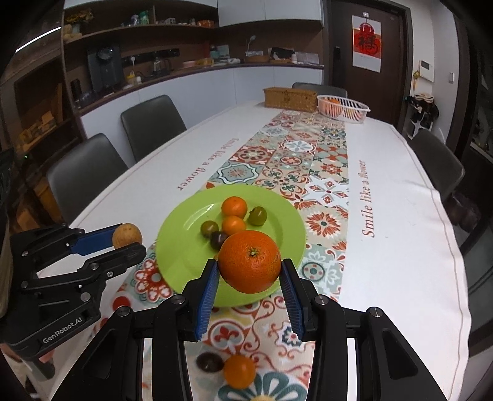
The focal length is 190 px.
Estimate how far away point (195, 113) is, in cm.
130.9
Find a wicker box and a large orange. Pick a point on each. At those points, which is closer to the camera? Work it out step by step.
Wicker box: pixel (279, 98), depth ≈ 79.6 cm
Large orange: pixel (249, 258), depth ≈ 11.1 cm
Compare the depths: 11.1 < 79.6
Closer to the camera: large orange
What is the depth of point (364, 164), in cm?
42.7
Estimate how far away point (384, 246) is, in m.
0.249
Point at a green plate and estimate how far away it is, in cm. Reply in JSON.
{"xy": [184, 252], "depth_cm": 26.2}
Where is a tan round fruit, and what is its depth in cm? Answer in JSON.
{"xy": [127, 233], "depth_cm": 13.5}
